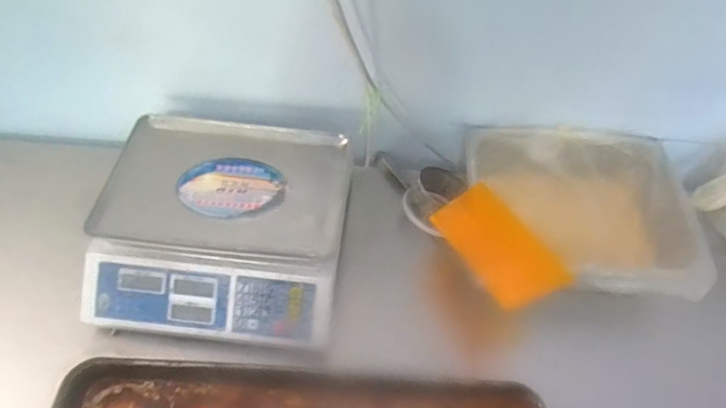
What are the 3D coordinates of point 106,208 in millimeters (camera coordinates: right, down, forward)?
(-348, 6, 685)

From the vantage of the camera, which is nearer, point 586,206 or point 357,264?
point 586,206

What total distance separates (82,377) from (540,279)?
0.603 meters

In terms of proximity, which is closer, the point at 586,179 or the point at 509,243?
the point at 509,243

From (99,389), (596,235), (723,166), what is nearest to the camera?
(99,389)

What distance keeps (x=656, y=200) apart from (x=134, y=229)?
77.8 centimetres

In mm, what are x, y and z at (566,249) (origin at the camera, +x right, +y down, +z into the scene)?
(296, 66, 734)

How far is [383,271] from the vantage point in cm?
90.1

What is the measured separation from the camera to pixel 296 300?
2.250ft

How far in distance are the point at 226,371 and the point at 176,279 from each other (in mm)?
143

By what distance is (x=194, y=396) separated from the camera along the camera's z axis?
0.670 m

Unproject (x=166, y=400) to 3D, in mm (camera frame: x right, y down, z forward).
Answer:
(-257, 257, 660)

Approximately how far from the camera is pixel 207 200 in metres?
0.719

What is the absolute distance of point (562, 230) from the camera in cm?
74.6

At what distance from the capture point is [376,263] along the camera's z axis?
90.1 centimetres

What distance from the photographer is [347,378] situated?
0.680 meters

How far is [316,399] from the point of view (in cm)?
66.7

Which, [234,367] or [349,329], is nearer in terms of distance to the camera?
[234,367]

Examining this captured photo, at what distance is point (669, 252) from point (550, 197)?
18.6 cm

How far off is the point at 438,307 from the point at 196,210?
1.433ft

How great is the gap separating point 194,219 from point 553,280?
497 millimetres

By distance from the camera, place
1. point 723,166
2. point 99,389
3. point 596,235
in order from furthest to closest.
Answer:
point 723,166, point 596,235, point 99,389

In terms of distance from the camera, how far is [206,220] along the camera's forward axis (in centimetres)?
70.9
